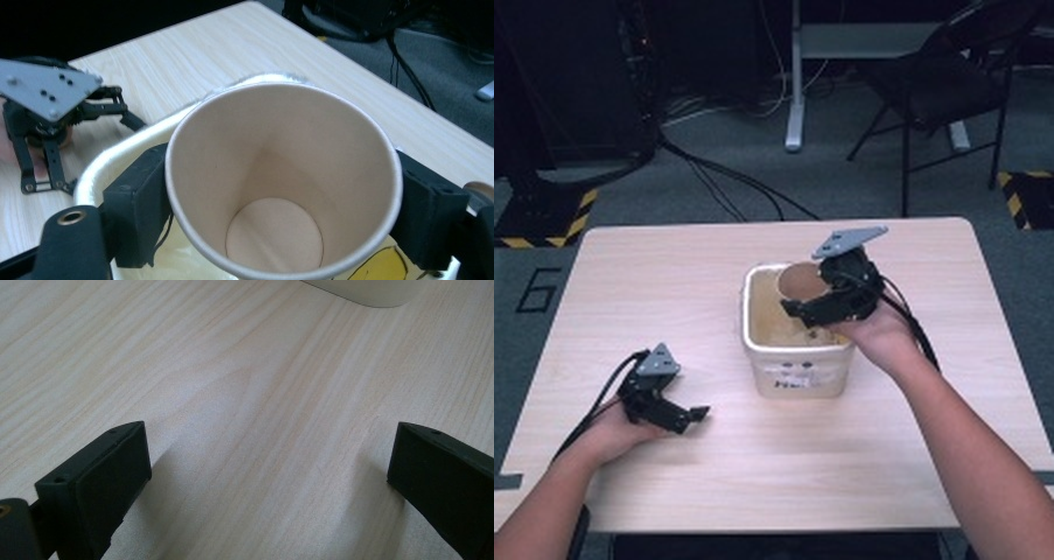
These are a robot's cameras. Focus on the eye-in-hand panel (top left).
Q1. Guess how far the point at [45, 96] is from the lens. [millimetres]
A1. around 209 millimetres

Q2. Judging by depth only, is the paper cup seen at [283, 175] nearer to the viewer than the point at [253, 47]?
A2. yes

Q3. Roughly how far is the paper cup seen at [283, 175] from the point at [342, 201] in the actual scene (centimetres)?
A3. around 4.4 centimetres

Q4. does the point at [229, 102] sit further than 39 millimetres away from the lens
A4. yes

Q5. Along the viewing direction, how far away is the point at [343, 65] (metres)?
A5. around 0.442 metres

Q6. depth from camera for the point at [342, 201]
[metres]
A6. around 0.101 metres

